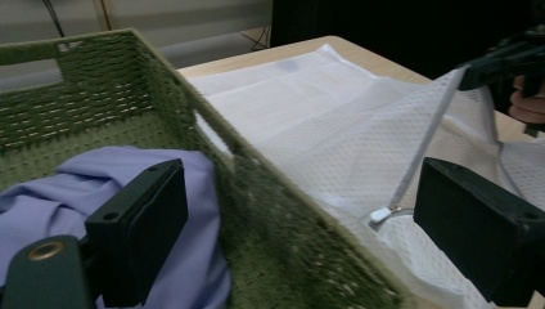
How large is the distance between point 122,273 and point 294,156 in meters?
0.314

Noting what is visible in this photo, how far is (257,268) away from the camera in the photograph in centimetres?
25.1

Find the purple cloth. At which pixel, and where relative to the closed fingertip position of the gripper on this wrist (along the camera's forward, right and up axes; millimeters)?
(39, 193), offset (92, -183, -22)

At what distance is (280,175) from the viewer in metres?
0.188

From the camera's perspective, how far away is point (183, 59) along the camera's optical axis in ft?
5.205

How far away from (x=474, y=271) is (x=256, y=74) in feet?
1.571

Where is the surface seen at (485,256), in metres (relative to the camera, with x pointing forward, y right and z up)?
(0.068, 0.052, -0.025)

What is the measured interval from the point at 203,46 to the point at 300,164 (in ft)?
5.029

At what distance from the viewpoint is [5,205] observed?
7.95 inches

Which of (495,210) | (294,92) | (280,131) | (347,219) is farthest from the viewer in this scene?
(294,92)

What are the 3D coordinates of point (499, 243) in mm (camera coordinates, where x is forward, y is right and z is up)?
(64, 52, -21)

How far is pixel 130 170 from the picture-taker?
216mm

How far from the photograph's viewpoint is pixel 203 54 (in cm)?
166.5

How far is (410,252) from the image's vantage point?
27.5 cm

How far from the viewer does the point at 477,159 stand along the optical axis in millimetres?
409

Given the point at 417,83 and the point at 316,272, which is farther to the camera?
the point at 417,83

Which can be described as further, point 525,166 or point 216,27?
point 216,27

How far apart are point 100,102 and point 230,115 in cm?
16.7

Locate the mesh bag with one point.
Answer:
(321, 129)
